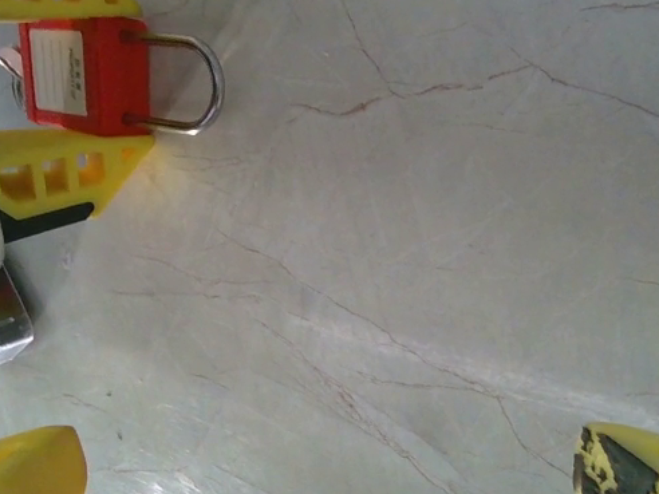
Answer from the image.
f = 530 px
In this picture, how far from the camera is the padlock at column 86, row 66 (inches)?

6.7 inches

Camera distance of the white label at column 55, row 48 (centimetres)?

17.6 centimetres

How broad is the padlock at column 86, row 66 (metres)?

0.038 metres

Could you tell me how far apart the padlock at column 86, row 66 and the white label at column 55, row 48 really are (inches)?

0.6 inches

